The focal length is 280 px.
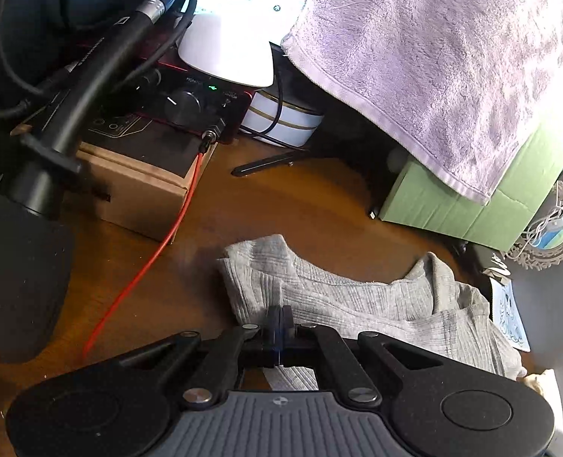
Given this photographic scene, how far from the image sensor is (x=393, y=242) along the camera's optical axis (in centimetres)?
30.6

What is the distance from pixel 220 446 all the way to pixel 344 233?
241mm

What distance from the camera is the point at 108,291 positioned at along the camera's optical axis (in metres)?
0.130

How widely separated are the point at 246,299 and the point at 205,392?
0.310ft

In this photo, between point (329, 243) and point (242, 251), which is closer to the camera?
point (242, 251)

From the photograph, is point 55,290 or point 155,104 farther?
point 155,104

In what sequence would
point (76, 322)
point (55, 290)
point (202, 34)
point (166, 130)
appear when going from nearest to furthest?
1. point (55, 290)
2. point (76, 322)
3. point (202, 34)
4. point (166, 130)

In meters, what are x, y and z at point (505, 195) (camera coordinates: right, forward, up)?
(0.318, 0.304, 0.054)

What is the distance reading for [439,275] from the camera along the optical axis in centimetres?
27.9

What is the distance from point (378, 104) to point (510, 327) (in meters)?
0.432

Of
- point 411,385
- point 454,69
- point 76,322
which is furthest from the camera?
point 454,69

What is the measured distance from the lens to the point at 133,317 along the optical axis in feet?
0.425

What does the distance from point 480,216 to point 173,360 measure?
409 millimetres

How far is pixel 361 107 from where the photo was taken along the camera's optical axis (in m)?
0.237

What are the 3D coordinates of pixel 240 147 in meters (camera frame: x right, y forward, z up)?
(-0.042, 0.280, 0.084)

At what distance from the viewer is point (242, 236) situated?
0.670ft

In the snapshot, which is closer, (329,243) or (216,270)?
(216,270)

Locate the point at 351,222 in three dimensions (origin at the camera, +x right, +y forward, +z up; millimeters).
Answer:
(73, 287, 6)

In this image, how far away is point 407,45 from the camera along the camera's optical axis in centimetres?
20.3

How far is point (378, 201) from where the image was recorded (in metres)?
0.350

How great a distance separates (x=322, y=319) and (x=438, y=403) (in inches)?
4.68

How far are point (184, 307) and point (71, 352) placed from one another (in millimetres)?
71

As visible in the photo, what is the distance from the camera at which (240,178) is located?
0.247 meters
